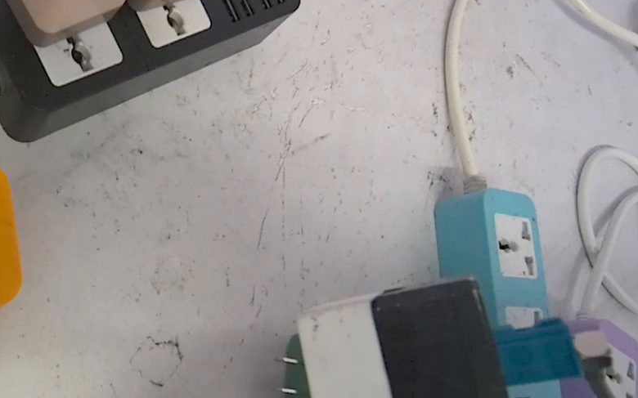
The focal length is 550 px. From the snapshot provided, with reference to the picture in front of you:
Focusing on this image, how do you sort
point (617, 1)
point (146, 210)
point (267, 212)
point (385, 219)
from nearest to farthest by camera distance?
point (146, 210)
point (267, 212)
point (385, 219)
point (617, 1)

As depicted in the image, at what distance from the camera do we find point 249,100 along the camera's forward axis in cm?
30.0

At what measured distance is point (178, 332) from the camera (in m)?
0.240

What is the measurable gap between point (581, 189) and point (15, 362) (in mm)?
430

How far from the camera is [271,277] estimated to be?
0.284 meters

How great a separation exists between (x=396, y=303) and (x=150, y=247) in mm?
130

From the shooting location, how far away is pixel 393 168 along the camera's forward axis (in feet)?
1.193

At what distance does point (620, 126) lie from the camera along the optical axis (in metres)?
0.563

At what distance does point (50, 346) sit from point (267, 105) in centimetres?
16.7

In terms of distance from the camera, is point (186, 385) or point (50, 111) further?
point (186, 385)

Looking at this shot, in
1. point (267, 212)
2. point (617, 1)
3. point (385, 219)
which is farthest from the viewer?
point (617, 1)

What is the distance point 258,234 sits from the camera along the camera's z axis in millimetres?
284

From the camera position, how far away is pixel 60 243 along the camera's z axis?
212 millimetres

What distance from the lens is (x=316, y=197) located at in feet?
1.038

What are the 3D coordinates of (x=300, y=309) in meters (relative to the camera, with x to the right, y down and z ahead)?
(-0.011, 0.053, 0.291)

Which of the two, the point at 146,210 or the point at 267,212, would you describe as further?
the point at 267,212

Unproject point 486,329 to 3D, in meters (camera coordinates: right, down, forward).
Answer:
(0.037, 0.030, 0.148)

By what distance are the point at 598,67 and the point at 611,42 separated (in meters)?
0.040

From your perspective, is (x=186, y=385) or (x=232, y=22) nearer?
(x=186, y=385)

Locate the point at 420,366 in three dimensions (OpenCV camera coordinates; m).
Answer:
(0.023, 0.039, 0.147)

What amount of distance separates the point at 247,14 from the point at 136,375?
0.541ft

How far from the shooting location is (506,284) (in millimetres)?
354

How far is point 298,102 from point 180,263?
0.386 feet
